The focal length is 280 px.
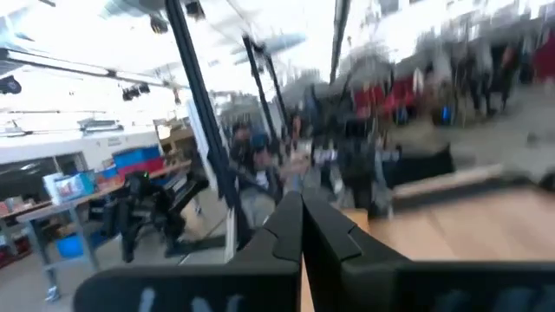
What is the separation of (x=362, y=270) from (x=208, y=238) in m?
0.903

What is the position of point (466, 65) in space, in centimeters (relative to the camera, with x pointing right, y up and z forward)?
(344.6, 159.9, 505.6)

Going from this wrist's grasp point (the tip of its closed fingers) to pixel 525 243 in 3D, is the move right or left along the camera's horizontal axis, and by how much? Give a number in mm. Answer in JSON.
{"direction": "right", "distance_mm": 389}

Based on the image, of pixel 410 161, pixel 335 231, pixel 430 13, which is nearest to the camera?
pixel 335 231

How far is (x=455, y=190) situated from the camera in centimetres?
70.8

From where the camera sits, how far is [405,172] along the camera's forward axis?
8.291ft

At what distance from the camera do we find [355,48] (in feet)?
16.904

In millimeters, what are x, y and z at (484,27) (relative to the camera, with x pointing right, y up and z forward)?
(3652, 2215, 4883)

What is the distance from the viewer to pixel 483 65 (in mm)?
5018

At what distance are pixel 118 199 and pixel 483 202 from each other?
2.882 feet

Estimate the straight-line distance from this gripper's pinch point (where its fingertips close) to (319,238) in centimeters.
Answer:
3.6

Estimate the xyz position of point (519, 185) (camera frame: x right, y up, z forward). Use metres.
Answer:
(0.565, -0.076, 0.646)

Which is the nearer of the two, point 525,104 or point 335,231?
point 335,231

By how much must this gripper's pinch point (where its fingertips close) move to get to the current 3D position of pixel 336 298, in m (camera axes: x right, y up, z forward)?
(0.003, -0.014, -0.047)

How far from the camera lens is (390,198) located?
0.758m

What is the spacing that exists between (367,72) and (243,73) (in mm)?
2301

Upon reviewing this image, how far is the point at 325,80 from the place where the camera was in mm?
5160

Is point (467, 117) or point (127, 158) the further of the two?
point (467, 117)

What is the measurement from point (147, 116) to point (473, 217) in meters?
5.132

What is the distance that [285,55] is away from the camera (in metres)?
5.083

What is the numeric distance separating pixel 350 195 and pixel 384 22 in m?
5.228

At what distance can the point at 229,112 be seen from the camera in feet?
16.587

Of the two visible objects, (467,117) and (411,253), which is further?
(467,117)

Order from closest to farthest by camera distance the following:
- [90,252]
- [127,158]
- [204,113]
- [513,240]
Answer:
[513,240] → [204,113] → [90,252] → [127,158]

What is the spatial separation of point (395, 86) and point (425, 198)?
5130 mm

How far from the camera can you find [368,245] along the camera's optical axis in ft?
0.206

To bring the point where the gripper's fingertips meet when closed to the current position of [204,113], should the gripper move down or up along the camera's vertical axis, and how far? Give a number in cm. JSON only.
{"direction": "up", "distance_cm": 13.2}
